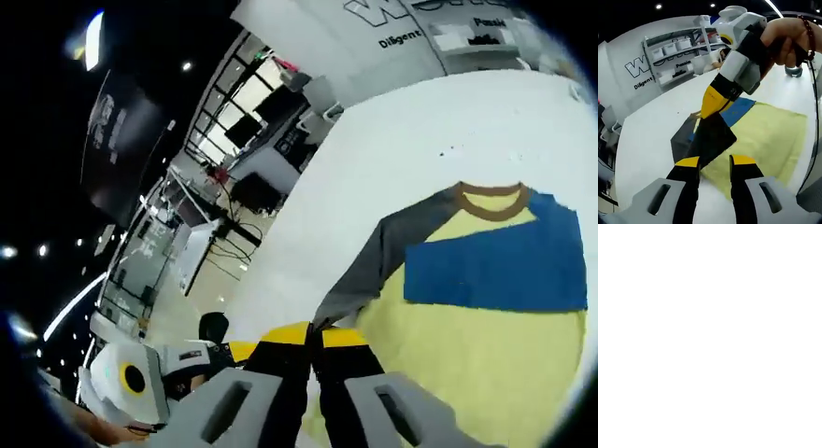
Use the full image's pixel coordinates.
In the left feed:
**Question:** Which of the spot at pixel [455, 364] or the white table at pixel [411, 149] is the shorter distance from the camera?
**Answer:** The spot at pixel [455, 364].

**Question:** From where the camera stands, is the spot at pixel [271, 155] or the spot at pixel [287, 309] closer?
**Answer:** The spot at pixel [287, 309].

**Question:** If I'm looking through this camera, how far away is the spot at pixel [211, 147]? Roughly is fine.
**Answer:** 4.7 m.

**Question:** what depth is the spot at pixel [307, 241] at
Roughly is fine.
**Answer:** 0.5 m.

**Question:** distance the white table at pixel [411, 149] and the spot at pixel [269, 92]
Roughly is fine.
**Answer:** 3.7 m.

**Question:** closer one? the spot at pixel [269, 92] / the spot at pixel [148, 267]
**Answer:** The spot at pixel [269, 92].

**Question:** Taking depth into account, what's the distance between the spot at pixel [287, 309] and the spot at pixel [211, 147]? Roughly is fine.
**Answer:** 5.7 m.

